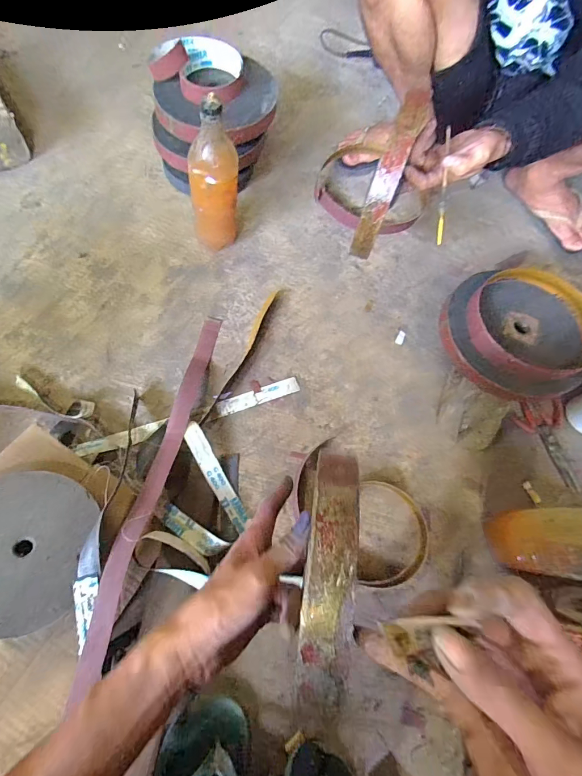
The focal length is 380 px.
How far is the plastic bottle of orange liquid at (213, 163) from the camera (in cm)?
63.2
